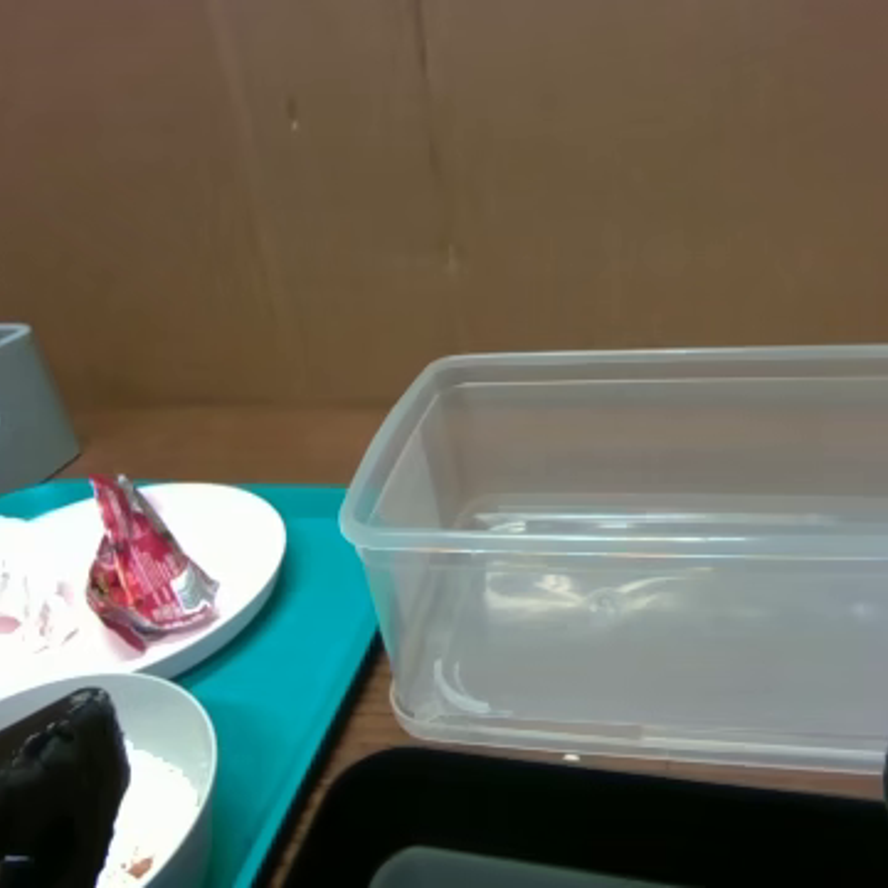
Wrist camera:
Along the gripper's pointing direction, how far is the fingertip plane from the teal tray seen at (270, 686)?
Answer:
21.5 cm.
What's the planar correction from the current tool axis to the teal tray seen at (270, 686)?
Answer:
Left: 10.8 cm / down: 18.5 cm.
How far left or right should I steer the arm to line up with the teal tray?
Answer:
Left: 10.8 cm.
